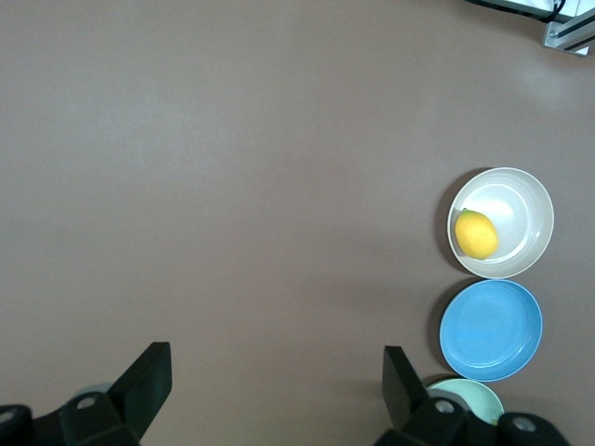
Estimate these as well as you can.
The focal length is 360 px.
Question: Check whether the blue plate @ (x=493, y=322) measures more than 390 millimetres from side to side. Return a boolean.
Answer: false

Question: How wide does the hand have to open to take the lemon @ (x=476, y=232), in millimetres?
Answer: 73

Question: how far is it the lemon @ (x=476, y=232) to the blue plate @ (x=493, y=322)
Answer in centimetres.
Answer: 19.6

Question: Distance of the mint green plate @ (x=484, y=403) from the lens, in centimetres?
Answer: 68.2

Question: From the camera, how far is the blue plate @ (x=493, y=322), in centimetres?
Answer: 66.8

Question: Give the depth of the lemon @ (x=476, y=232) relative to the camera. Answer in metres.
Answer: 0.597

